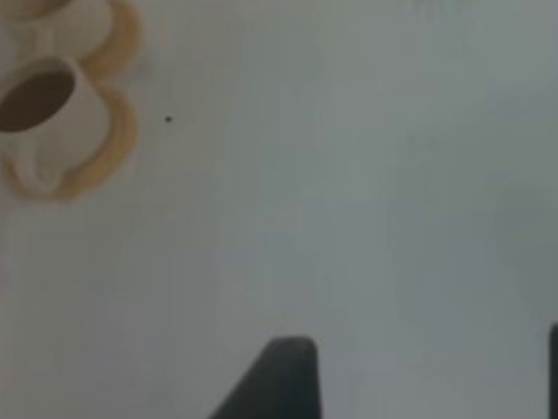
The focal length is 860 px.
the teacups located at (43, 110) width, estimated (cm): 5.7
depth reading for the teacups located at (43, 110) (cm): 47.6
